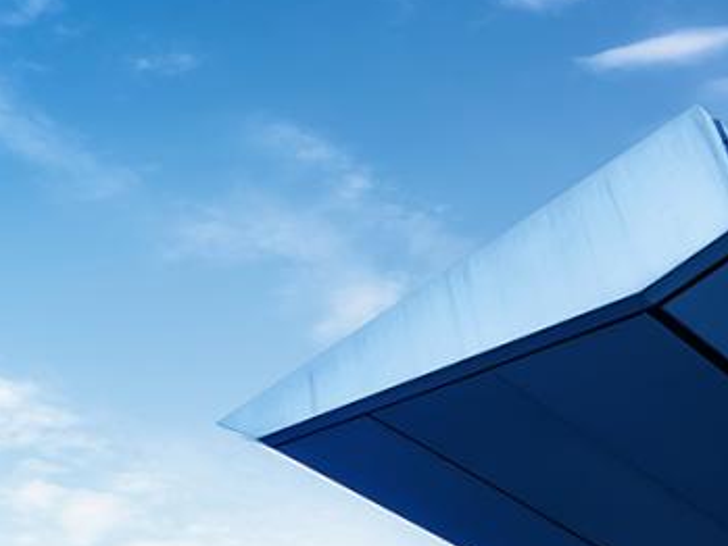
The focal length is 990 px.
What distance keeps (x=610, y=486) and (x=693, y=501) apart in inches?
24.2

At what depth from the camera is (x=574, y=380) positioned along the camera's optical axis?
254 inches

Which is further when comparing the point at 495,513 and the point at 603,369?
the point at 495,513

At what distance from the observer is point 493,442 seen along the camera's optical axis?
7.08m

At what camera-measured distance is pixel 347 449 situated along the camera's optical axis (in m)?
7.46

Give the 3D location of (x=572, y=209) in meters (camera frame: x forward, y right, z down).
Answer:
(6.44, 1.21, -0.38)

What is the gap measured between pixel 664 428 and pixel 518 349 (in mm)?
1332

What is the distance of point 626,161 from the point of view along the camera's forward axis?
6399 millimetres

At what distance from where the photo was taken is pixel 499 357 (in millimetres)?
6221

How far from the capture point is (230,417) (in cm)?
771

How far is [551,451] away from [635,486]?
758mm

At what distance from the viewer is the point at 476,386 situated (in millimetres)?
6533

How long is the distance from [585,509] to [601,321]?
2.47 meters

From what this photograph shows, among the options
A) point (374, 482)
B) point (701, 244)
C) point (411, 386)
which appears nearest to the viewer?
point (701, 244)

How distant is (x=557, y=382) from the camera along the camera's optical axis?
6464mm

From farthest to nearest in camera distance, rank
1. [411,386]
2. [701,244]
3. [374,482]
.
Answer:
1. [374,482]
2. [411,386]
3. [701,244]

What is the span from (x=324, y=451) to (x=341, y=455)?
5.0 inches

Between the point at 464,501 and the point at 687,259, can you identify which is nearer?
the point at 687,259

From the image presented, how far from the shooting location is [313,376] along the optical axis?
288 inches

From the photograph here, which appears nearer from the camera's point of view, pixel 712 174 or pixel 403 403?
pixel 712 174

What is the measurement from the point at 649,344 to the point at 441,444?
172 cm

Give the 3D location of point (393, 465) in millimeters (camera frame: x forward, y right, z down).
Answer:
(7515, 174, 1428)

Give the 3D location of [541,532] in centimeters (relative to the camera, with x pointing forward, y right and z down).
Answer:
(820, 132, 204)
